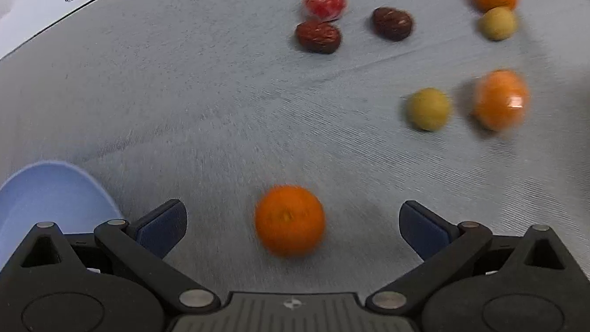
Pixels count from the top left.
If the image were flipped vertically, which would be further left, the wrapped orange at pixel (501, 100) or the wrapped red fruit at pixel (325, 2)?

The wrapped red fruit.

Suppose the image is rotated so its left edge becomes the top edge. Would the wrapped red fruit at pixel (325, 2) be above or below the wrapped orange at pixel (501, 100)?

Above.

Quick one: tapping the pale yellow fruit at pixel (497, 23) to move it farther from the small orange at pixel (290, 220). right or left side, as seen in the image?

Left.

